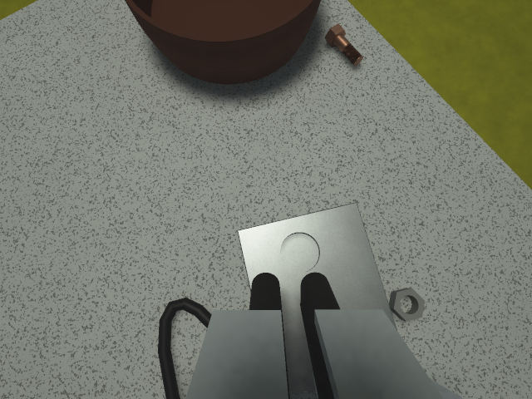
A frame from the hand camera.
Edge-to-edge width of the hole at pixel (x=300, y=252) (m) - 0.02 metres
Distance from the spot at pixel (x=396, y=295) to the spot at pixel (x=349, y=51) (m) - 0.16 metres
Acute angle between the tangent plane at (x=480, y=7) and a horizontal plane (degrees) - 0°
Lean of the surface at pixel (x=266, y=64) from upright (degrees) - 11°
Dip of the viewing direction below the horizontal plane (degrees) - 76°
